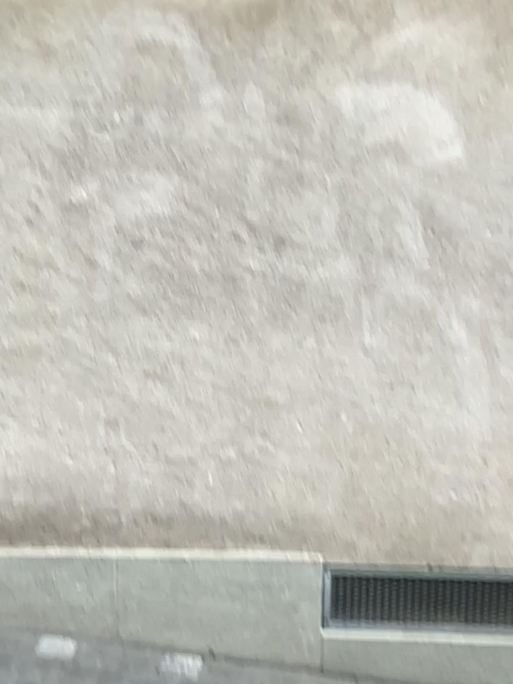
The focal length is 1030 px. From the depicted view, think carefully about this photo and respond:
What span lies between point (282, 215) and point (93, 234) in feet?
1.62

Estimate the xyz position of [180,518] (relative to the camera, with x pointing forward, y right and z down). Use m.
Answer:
(2.81, -0.21, 0.48)

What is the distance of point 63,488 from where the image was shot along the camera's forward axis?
111 inches

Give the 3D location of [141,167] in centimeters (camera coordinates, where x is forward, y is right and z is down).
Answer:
(264, -29, -44)

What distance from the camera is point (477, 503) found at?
2731mm

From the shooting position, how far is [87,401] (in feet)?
9.08

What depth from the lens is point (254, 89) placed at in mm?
2578

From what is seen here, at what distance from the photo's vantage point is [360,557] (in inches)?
110

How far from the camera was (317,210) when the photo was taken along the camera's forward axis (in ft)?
8.60

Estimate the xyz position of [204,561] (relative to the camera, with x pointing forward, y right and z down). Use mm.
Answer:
(2826, -140, 602)

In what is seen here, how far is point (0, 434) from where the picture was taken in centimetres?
281

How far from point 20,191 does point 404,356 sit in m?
1.08

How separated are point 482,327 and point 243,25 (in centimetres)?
96

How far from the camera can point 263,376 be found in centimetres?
272

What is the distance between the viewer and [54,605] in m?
2.88
